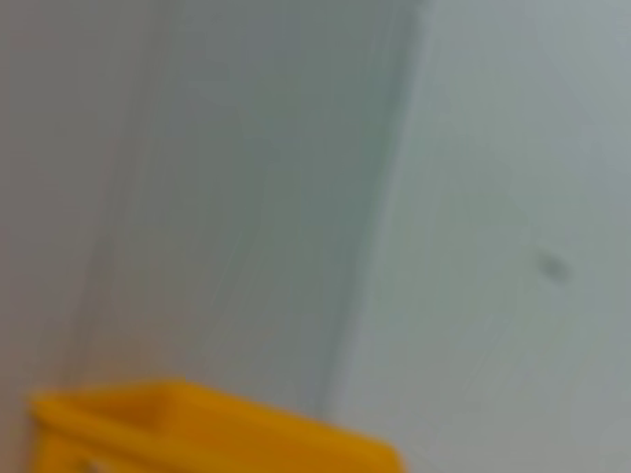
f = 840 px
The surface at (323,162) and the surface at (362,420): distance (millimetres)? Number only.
341
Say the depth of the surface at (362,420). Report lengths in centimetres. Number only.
89.2
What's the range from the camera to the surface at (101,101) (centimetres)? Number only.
44.3
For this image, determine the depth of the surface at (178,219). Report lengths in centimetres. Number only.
51.1
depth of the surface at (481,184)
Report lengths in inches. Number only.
34.1
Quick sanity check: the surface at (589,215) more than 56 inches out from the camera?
Nope
